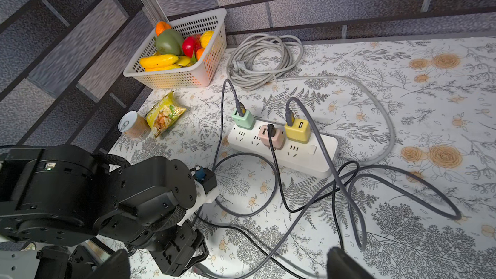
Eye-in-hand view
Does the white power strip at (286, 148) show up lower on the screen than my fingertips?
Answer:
No
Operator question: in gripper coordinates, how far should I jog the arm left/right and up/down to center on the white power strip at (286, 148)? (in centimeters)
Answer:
Right: 12.0 centimeters; down: 10.0 centimeters
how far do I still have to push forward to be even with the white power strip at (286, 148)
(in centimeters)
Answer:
29.9 centimeters
